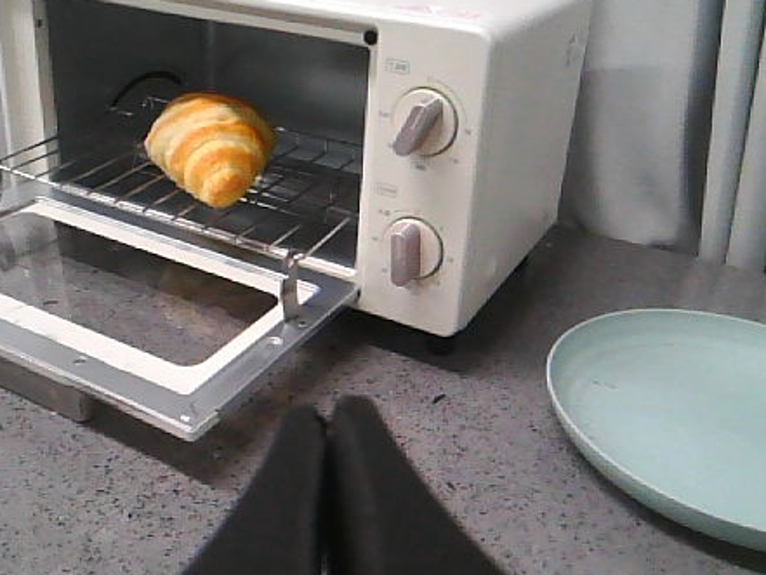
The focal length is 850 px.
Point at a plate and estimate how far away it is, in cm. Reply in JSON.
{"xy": [733, 424], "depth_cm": 47.4}
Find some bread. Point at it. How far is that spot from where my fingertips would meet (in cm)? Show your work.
Where the fingertips would meet: pixel (338, 464), depth ≈ 11.7 cm
Bread: pixel (209, 139), depth ≈ 54.0 cm
Ahead = object depth - fingertip depth = 54.0 - 11.7 = 42.3 cm
Right of the fingertips ≈ -8.0 cm
Down from the fingertips ≈ -9.2 cm
Straight-line distance = sqrt(ahead^2 + right^2 + down^2) = sqrt(42.3^2 + (-8.0)^2 + (-9.2)^2) = 44.0 cm
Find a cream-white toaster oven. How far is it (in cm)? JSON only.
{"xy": [414, 87], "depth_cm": 46.0}
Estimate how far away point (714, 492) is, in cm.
42.2
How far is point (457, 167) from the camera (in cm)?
46.1
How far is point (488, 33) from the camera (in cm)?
43.6
